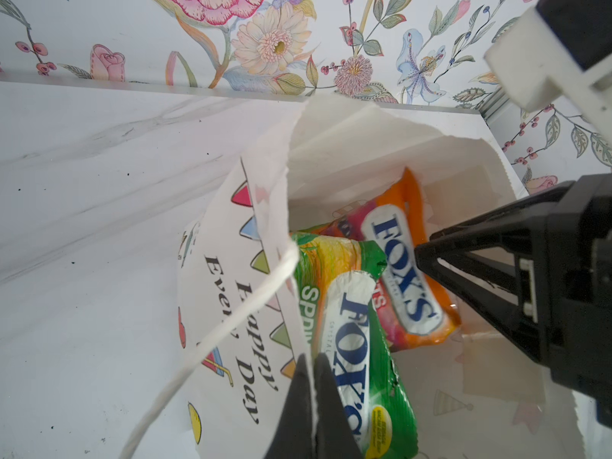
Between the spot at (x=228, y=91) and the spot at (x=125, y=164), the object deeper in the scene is the spot at (x=228, y=91).
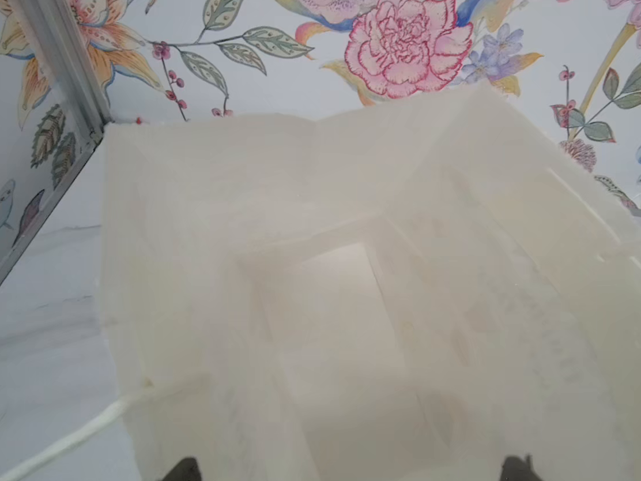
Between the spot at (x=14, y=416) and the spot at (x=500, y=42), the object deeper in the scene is the spot at (x=500, y=42).
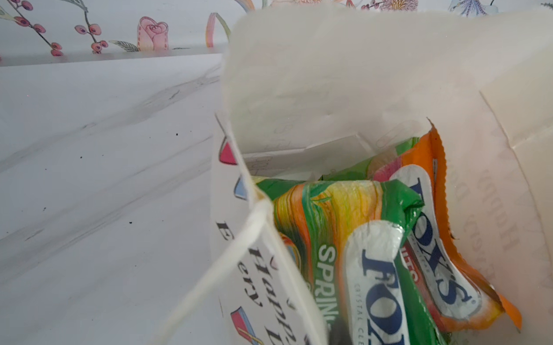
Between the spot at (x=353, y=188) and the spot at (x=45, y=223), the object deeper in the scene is the spot at (x=45, y=223).
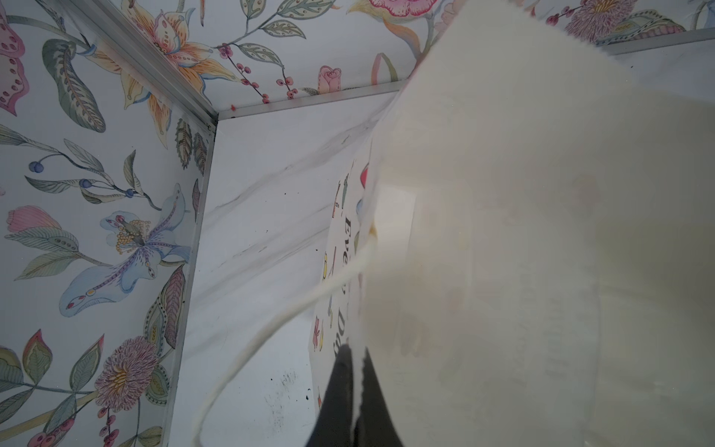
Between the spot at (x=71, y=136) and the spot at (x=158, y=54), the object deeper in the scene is the spot at (x=158, y=54).
